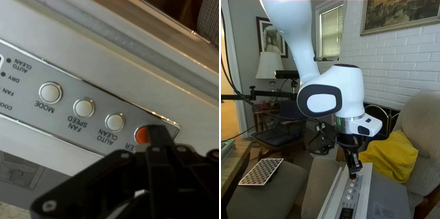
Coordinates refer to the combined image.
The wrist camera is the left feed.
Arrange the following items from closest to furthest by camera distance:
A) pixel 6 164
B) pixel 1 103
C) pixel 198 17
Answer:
pixel 1 103, pixel 6 164, pixel 198 17

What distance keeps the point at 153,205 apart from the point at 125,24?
120mm

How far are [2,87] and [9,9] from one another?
5.0cm

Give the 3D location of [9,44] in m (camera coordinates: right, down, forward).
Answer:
(-0.064, -0.042, 0.145)

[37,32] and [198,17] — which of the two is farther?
[198,17]

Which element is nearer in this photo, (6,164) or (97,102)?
(97,102)

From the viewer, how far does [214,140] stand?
182 mm

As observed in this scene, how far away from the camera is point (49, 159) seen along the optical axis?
0.18 metres

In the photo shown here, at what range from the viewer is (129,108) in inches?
6.49

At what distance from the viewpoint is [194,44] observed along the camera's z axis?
246 mm

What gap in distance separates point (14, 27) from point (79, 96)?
5.9 centimetres

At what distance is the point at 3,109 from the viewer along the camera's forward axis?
0.527 ft

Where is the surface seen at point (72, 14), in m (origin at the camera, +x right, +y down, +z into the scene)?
(-0.025, -0.064, 0.152)

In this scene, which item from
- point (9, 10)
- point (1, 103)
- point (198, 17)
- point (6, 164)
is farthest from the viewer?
point (198, 17)

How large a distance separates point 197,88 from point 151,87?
43 mm

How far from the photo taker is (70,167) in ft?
0.59

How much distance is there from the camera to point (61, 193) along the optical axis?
3.56 inches

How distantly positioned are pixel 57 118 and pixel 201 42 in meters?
0.22

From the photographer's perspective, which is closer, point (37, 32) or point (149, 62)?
point (37, 32)

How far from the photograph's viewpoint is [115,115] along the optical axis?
0.543 feet

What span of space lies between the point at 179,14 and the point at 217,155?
543mm

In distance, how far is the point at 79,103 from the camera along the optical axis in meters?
0.16

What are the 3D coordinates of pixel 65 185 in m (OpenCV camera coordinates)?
(-0.019, 0.032, 0.095)
